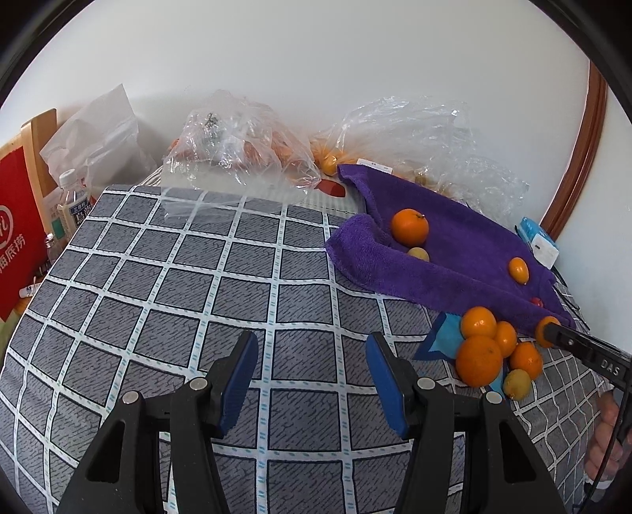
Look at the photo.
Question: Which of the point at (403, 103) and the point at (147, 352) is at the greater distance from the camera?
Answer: the point at (403, 103)

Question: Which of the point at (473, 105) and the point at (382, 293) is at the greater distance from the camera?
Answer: the point at (473, 105)

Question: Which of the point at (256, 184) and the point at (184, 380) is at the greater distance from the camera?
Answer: the point at (256, 184)

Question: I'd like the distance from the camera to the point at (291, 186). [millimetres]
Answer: about 241 mm

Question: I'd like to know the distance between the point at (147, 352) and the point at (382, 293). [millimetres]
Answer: about 174 mm

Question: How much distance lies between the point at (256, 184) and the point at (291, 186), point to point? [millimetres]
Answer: about 37 mm

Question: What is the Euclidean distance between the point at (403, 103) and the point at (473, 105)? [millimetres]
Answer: about 203 mm

